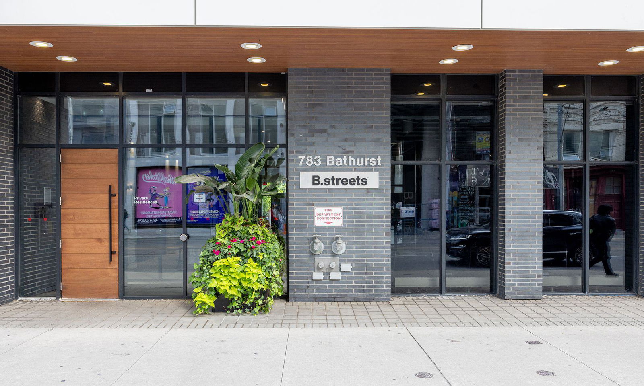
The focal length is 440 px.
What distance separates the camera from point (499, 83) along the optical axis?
7.46m

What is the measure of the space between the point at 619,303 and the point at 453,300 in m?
2.67

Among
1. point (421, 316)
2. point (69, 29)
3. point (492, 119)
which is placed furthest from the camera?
point (492, 119)

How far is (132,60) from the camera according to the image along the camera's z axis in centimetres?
659

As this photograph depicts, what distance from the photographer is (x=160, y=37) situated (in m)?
5.63

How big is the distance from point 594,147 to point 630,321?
313cm

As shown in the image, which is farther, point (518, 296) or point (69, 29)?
point (518, 296)

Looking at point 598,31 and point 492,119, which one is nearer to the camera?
point 598,31

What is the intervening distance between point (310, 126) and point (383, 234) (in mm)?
2118

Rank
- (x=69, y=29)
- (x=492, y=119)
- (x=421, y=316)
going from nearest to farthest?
(x=69, y=29) < (x=421, y=316) < (x=492, y=119)

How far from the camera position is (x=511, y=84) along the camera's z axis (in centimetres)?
723

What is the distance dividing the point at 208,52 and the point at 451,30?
3.33 metres

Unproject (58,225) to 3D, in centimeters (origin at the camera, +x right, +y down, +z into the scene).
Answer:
(-439, 55, 728)

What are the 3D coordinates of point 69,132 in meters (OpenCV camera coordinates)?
(-4.20, -1.00, 7.27)

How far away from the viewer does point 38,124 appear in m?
7.30

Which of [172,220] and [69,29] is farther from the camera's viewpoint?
[172,220]

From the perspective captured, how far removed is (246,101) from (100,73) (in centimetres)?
249

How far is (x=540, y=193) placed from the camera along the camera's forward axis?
7266 mm

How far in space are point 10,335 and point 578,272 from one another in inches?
345

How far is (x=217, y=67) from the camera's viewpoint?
7.00m

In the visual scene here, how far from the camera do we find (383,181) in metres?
7.09

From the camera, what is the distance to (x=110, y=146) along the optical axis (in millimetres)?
7238

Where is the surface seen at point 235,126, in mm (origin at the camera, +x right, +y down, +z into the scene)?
(-1452, -1127, 7340)
